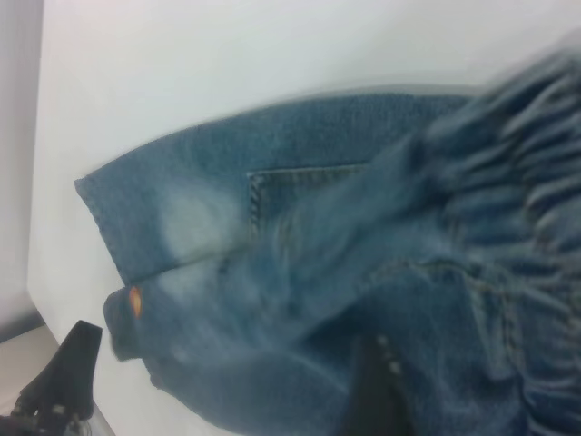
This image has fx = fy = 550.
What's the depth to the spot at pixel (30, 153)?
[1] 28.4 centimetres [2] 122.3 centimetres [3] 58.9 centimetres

[3]

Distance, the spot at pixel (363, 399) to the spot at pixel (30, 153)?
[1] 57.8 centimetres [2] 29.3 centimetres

[1]

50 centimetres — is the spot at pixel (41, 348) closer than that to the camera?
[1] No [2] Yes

[1]

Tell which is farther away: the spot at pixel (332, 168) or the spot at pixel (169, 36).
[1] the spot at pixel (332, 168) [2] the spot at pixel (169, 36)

[2]

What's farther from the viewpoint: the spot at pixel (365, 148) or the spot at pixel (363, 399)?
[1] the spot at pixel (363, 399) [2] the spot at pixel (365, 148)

[2]

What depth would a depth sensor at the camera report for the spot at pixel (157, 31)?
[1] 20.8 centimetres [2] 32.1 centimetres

[2]

